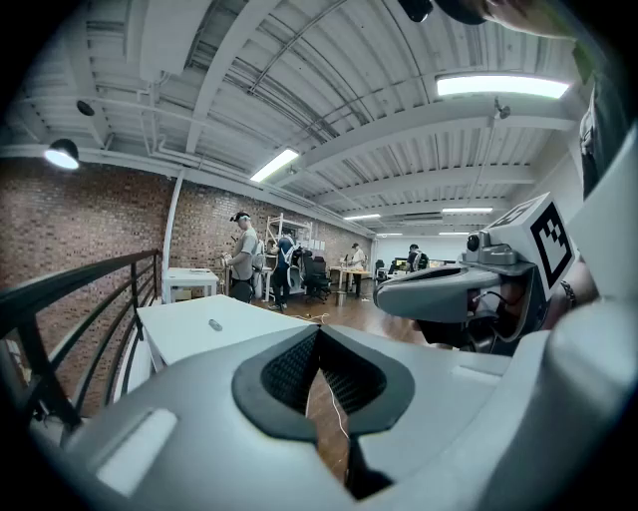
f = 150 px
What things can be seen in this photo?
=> A gripper, white tables, a black railing, people, an office chair, ceiling lights and a black-and-white square marker.
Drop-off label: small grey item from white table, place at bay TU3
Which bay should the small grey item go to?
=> Bay TU3
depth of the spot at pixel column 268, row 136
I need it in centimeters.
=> 197 centimetres.
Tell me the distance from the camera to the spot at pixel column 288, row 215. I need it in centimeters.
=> 407 centimetres or so.
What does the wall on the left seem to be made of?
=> Brick
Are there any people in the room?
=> Yes, several
